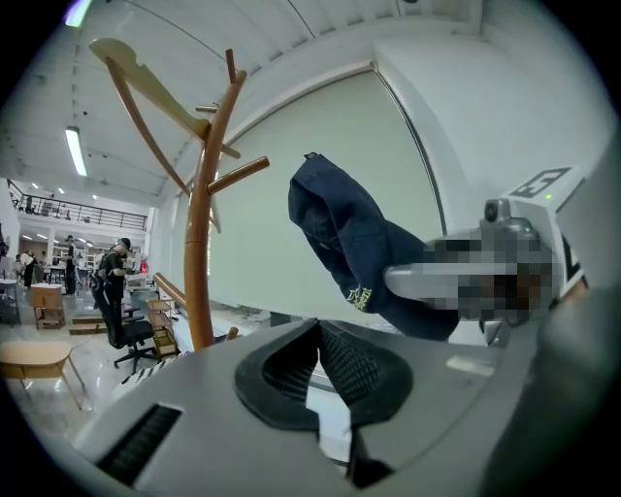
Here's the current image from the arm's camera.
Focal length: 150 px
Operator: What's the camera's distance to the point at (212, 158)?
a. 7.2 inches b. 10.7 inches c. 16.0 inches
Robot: a
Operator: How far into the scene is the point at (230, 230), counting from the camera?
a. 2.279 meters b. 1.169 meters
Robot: b
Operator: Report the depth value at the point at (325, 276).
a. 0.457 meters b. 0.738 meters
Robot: b
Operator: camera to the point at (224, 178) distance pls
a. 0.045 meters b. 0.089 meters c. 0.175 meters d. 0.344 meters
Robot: c
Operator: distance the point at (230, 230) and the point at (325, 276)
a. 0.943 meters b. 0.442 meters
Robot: a
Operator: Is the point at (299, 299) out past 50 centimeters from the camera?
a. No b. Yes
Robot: b
